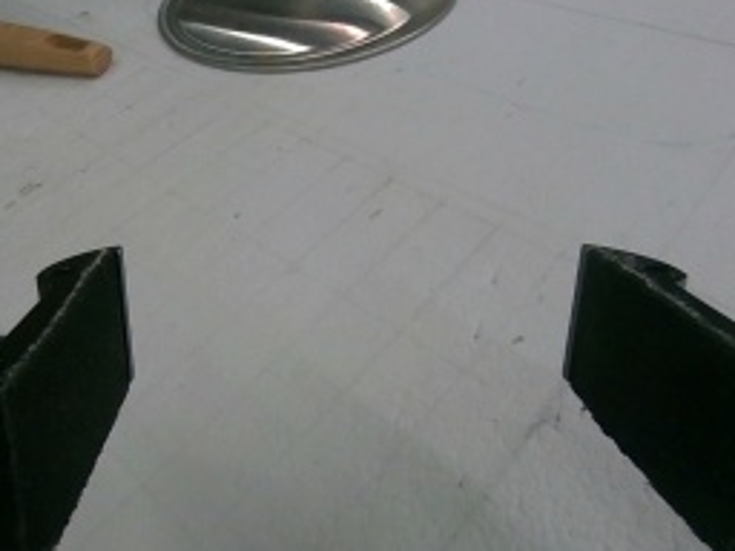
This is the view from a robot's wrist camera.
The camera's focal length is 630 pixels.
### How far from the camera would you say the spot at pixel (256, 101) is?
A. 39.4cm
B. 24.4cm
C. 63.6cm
B.

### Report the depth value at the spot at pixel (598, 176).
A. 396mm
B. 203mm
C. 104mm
B.

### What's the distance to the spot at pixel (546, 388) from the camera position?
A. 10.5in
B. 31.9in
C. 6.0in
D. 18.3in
C.

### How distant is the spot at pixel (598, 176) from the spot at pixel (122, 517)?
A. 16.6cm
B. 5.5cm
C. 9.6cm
A.

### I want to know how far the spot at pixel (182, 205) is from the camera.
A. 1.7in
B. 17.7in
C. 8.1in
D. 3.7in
C.

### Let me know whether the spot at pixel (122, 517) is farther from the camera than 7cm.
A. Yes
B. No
A.

